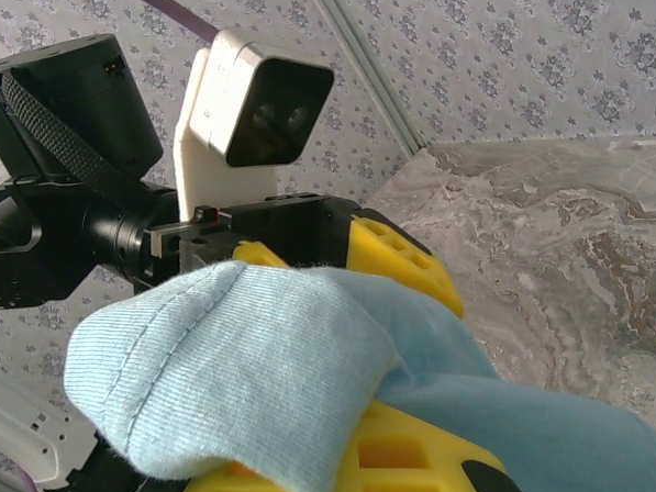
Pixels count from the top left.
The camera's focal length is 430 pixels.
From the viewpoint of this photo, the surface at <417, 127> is 37.0 inches away.
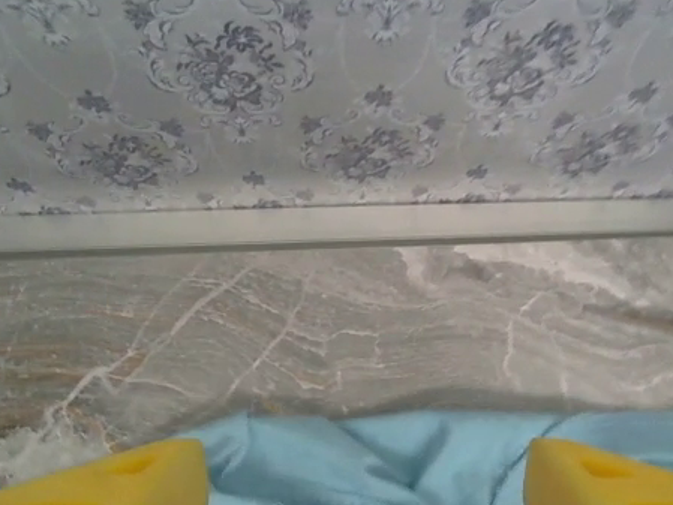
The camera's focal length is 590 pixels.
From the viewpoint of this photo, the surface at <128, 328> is 11.2 inches away.
